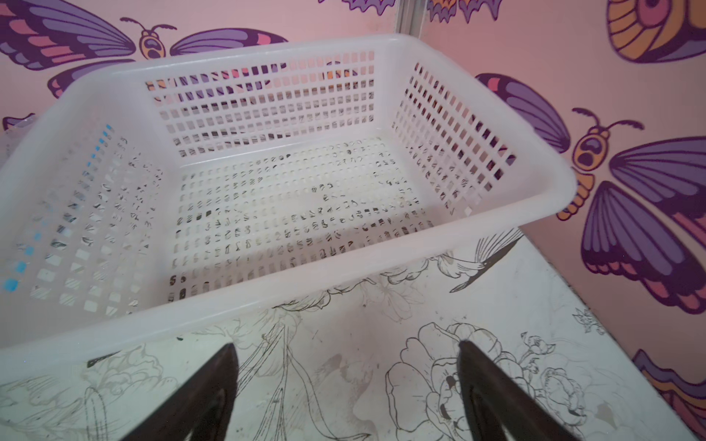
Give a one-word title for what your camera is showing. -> Basket
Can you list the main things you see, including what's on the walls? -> Basket, floral-patterned surface, butterfly wall pattern, gripper fingers
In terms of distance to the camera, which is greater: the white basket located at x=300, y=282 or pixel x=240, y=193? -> pixel x=240, y=193
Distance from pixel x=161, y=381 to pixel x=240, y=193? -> roughly 7 inches
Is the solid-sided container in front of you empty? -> It looks empty, but its sides aren't solid; they're full of small holes.
